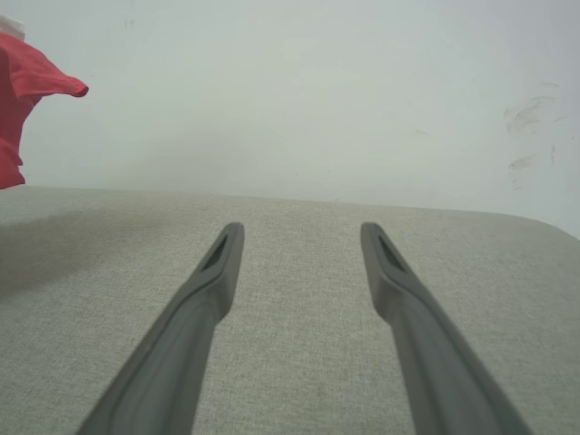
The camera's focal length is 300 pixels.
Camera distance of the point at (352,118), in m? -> 0.558 m.
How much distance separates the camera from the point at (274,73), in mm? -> 541 mm.
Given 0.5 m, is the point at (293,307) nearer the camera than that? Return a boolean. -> True
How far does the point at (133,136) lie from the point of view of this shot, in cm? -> 64.4 cm.
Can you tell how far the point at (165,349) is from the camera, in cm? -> 6.5 cm.
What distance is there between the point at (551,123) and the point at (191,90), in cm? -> 67.8 cm.
